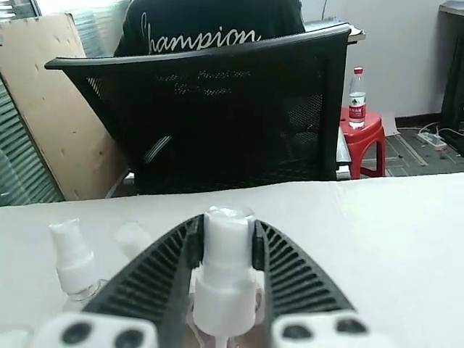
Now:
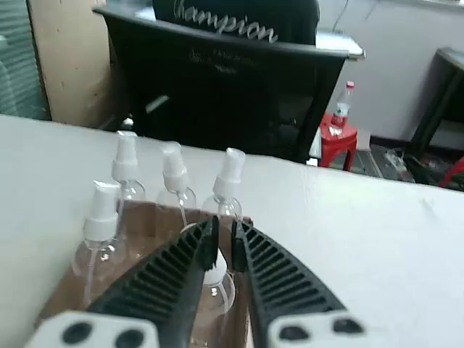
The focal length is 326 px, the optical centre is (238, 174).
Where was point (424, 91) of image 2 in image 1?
[440, 56]
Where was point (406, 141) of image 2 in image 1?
[435, 113]
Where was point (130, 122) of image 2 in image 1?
[132, 177]
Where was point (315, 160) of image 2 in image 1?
[346, 167]
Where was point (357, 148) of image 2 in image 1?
[386, 135]
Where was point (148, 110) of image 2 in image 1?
[149, 158]
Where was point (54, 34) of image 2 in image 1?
[41, 104]
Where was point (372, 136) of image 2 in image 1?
[397, 118]
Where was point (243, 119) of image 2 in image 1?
[251, 139]
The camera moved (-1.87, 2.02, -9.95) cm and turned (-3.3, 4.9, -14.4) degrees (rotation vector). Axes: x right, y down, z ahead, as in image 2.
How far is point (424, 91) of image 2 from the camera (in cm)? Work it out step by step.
Match in image 1: (440, 56)
Lens distortion: small
With the camera's turn undone = (440, 56) rotated by (3.3, -4.9, 14.4) degrees = (431, 90)
Shift in x = 431 - 424 = 7 px, too small to triangulate
Depth ≈ 176.7 cm
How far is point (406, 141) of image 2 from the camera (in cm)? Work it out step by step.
Match in image 1: (435, 113)
Lens distortion: small
With the camera's turn undone = (435, 113) rotated by (3.3, -4.9, 14.4) degrees = (411, 143)
Shift in x = 411 - 406 = 5 px, too small to triangulate
Depth ≈ 193.7 cm
